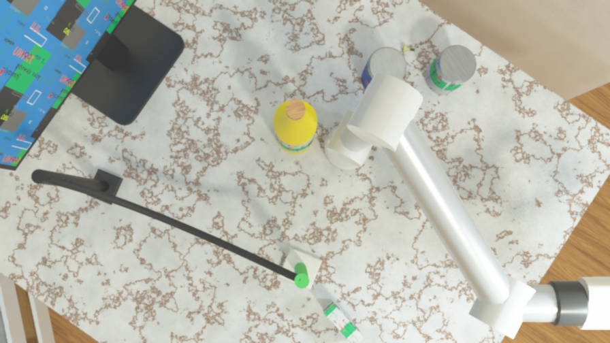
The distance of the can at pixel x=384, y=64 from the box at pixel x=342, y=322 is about nineteen inches.
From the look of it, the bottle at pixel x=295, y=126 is thirty-seven inches from the camera.
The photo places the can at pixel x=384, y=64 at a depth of forty-three inches.
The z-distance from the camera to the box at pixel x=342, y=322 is forty-three inches.
